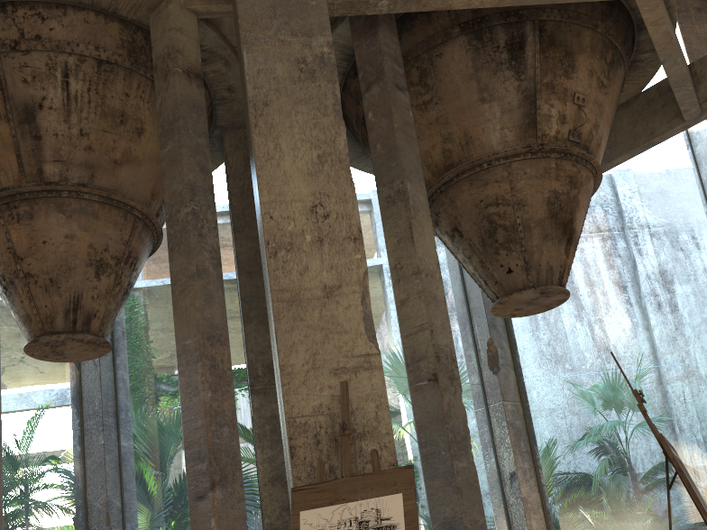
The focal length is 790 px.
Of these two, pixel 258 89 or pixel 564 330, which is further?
pixel 564 330

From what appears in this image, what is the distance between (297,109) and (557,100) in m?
3.57

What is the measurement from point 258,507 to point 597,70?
116 ft

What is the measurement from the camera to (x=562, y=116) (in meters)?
8.10

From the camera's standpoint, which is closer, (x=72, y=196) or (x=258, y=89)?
(x=258, y=89)

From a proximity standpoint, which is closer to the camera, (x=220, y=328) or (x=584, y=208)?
(x=220, y=328)

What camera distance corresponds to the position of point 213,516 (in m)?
5.66

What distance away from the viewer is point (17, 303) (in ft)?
24.6

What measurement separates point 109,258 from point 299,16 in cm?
319

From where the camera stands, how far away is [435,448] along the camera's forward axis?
6.12 meters

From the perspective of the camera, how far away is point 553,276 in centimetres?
813

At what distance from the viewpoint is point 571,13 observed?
26.6ft

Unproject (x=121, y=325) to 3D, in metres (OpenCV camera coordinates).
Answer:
(-10.80, 2.82, 36.65)

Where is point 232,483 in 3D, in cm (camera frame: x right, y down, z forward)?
(-93, 166, 588)

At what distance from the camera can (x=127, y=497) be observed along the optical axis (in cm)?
3414

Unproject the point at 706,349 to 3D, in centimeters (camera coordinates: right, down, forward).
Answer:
(2198, 527, 4956)

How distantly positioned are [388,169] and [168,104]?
201 cm

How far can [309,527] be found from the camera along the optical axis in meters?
3.99

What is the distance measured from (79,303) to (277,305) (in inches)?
133

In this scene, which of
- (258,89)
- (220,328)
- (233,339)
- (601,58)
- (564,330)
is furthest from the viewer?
(564,330)

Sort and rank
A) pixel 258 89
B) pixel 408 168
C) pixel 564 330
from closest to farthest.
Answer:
pixel 258 89
pixel 408 168
pixel 564 330

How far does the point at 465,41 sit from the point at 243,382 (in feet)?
121

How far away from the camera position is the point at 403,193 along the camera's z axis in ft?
22.8
